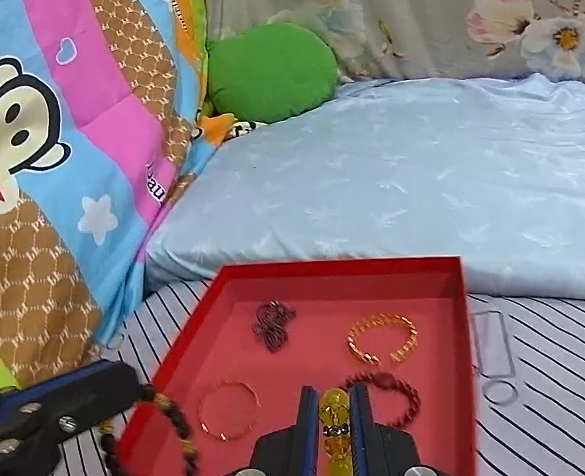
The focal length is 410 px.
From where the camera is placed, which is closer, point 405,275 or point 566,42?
point 405,275

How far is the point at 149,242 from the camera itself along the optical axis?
0.543 metres

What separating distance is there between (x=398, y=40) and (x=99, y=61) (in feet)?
2.465

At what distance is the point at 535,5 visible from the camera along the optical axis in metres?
0.762

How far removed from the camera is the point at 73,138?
49.3cm

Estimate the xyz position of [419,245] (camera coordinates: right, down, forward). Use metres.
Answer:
(0.129, 0.006, 0.405)

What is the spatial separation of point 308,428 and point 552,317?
320 millimetres

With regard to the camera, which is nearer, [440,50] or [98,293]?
[98,293]

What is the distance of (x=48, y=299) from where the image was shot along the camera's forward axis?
1.271ft

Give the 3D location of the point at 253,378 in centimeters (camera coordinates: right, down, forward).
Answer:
(-3.5, 12.0, 34.1)

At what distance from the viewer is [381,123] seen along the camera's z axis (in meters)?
0.786

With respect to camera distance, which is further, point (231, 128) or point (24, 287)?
point (231, 128)

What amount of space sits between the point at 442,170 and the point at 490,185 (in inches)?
3.25

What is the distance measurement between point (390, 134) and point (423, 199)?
265mm

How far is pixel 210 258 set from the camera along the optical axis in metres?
0.490

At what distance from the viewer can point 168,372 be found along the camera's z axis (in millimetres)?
317

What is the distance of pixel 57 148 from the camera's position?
46.8 cm

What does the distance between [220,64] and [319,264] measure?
0.751 metres

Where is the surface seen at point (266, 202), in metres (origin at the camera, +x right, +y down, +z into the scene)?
(-0.036, -0.048, 0.557)

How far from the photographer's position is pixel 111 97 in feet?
1.844

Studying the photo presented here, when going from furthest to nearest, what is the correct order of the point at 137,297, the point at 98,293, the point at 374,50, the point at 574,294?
1. the point at 374,50
2. the point at 137,297
3. the point at 98,293
4. the point at 574,294

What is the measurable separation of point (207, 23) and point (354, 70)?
421mm

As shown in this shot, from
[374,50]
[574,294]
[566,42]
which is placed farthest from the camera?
[374,50]
